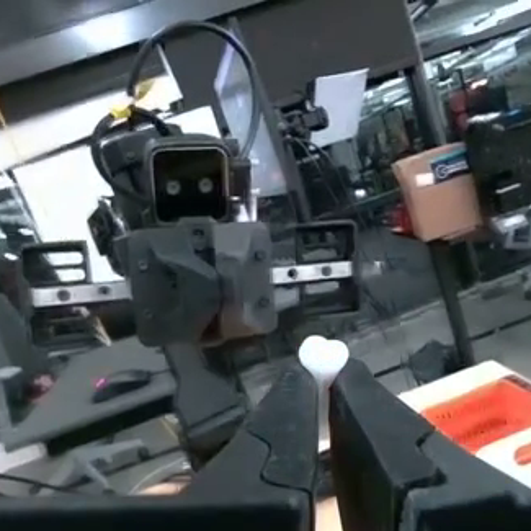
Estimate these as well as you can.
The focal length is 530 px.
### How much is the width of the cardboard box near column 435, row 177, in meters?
Width-wise, the cardboard box near column 435, row 177 comes in at 0.285 meters.

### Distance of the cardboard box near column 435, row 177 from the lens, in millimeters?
In camera coordinates, the cardboard box near column 435, row 177 has a depth of 2225 millimeters.

